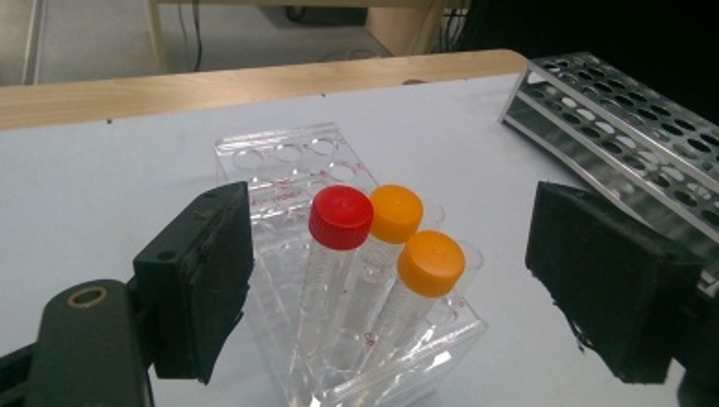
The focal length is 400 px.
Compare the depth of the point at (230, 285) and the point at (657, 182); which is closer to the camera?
The point at (230, 285)
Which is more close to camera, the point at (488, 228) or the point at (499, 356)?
The point at (499, 356)
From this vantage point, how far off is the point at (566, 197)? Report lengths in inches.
3 inches
